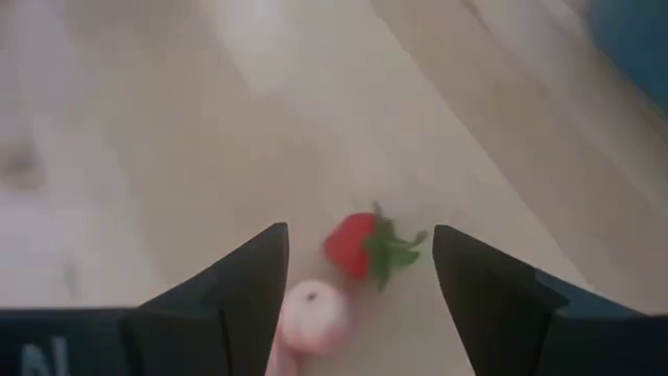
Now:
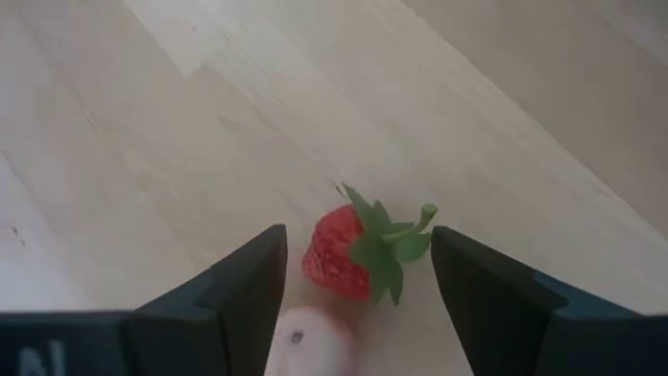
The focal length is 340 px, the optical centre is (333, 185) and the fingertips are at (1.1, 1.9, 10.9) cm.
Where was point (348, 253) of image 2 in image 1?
[359, 244]
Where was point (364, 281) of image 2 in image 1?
[366, 267]
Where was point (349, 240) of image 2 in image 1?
[361, 235]
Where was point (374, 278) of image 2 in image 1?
[373, 268]
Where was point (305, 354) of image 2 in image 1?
[315, 312]
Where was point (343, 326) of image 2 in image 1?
[346, 296]
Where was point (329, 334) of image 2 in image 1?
[334, 300]
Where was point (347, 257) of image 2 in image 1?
[358, 247]
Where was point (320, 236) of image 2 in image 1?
[341, 229]
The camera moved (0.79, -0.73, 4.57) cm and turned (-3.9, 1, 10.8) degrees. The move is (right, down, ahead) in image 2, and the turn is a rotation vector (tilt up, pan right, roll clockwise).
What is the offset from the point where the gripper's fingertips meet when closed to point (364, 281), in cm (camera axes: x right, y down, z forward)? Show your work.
Match in image 1: (366, 267)
Lens distortion: small
Corrected for the turn = (366, 267) rotated by (3.9, -1, -10.8) degrees = (372, 236)
Shift in y = 236 - 281 = -45 px
Pixels from centre = 236 - 185 = 51 px
Depth = (focal length · move down - pixels from centre · move ahead) / shift = (340 · (-0.73) - 51 · 4.57) / (-45) = (-248.2 - 233.07) / (-45) = -481.27 / (-45) = 10.7 cm
Right of the camera = (x - centre x) · depth / focal length = (364 - 333) · 10.7 / 340 = 1.0 cm
Down from the camera = (y - centre y) · depth / focal length = (281 - 185) · 10.7 / 340 = 3.0 cm
From the fingertips = (right, down, depth) - fingertips = (1.0, 3.0, 10.7) - (1.1, 1.9, 10.9) = (-0.1, 1.1, -0.2) cm
Is that point where the fingertips would close? maybe
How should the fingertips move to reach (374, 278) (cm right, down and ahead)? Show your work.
Match in image 1: (373, 268)
Lens distortion: small
Corrected for the turn = (373, 268) rotated by (3.9, -1, -10.8) degrees = (379, 236)
Shift in y = 236 - 278 = -42 px
Pixels from centre = 236 - 185 = 51 px
Depth = (focal length · move down - pixels from centre · move ahead) / shift = (340 · (-0.73) - 51 · 4.57) / (-42) = (-248.2 - 233.07) / (-42) = -481.27 / (-42) = 11.5 cm
Right of the camera = (x - centre x) · depth / focal length = (374 - 333) · 11.5 / 340 = 1.4 cm
Down from the camera = (y - centre y) · depth / focal length = (278 - 185) · 11.5 / 340 = 3.1 cm
From the fingertips = (right, down, depth) - fingertips = (1.4, 3.1, 11.5) - (1.1, 1.9, 10.9) = (0.3, 1.2, 0.6) cm
Is that point where the fingertips would close? maybe
